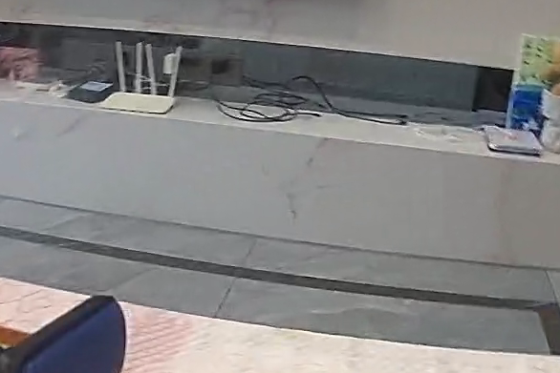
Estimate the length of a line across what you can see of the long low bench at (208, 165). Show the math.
Real span ≈ 31.5 cm
Edge pixels: (202, 226), (215, 107)
Span in pixels = √((215 − 202)² + (226 − 107)²) = 120 px
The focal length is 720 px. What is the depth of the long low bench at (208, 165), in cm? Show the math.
Distance from the camera = focal length × real span ÷ span in pixels = 720 × 31.5 ÷ 120 = 189.0 cm
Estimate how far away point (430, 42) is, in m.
1.932
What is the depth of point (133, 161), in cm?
183.4
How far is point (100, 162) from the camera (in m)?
1.843
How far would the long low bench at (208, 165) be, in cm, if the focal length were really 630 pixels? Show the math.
Distance from the camera = focal length × real span ÷ span in pixels = 630 × 31.5 ÷ 120 = 165.4 cm
